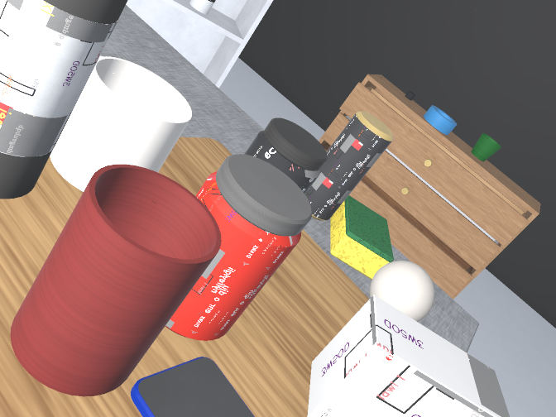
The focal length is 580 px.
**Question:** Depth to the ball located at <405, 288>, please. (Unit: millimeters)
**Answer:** about 575 mm

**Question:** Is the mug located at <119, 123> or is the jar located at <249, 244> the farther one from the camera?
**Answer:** the mug

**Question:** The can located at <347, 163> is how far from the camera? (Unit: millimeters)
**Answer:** about 669 mm

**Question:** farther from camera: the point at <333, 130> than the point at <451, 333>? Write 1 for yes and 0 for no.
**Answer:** 1

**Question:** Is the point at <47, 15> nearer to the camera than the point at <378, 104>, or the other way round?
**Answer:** the point at <47, 15>

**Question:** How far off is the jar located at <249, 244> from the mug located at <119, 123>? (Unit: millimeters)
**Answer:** about 160 mm

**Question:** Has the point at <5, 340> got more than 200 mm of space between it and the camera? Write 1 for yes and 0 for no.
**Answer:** 1

